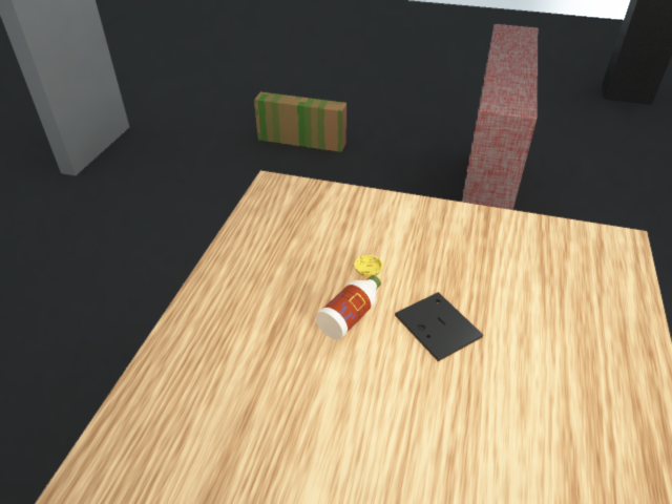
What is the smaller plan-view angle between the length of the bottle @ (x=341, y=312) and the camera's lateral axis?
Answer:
52°
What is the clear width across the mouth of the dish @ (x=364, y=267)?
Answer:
6 cm
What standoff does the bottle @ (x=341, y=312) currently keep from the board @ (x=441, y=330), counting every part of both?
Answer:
5 cm
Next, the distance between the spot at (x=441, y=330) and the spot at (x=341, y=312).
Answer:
21 cm
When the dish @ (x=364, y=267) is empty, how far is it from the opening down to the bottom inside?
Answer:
1 cm
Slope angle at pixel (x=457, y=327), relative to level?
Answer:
0°
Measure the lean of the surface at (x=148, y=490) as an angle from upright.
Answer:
90°
